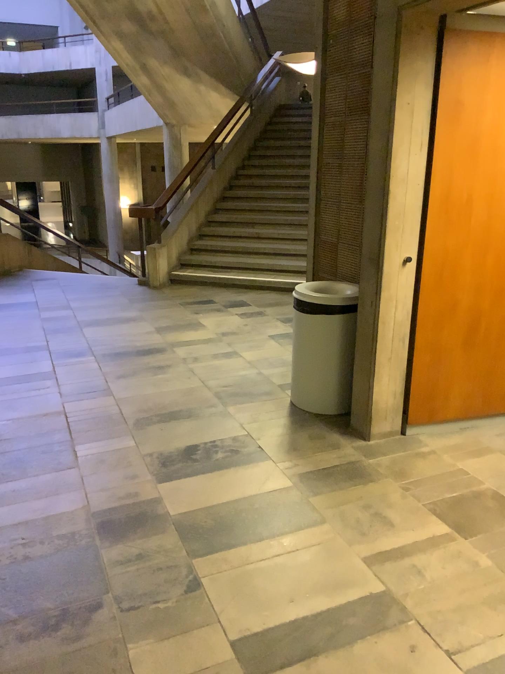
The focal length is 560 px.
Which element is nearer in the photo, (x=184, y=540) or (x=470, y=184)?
(x=184, y=540)

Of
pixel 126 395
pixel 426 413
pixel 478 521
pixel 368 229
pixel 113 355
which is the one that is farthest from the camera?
pixel 113 355

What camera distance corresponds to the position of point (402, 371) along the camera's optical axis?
3010mm

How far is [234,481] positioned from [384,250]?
4.38 feet

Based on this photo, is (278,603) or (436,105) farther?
(436,105)

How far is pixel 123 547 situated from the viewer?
2164 millimetres

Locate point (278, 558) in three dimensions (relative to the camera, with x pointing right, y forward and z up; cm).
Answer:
(10, 212, -87)

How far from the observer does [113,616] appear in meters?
1.84

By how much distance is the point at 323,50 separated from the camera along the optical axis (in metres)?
3.71

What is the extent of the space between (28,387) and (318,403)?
6.26 feet

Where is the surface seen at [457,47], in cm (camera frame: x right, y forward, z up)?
(96, 259, 131)

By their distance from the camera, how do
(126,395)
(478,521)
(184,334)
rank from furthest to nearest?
(184,334), (126,395), (478,521)

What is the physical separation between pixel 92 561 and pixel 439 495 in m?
1.52

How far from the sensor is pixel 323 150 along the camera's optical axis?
3691mm

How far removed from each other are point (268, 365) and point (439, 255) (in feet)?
5.44

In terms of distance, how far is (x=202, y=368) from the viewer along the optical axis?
4035mm

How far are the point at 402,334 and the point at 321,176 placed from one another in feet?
4.42

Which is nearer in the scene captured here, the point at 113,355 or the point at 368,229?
the point at 368,229

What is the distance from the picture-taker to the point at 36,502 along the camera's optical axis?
8.06ft

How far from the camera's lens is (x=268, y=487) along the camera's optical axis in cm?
260

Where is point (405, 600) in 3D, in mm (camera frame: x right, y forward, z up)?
(531, 1928, -935)

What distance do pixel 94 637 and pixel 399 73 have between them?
8.47 feet

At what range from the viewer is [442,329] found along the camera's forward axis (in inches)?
117
